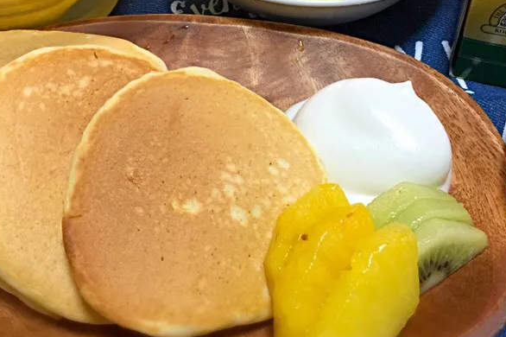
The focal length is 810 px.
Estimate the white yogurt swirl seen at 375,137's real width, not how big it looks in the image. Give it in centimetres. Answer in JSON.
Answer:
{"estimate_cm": 5.6}
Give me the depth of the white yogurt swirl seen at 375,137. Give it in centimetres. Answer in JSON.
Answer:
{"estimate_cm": 26.7}
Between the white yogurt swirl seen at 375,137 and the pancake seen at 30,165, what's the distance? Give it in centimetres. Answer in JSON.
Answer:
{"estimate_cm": 11.1}
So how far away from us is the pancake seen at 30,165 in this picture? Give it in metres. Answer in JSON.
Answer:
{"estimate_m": 0.256}
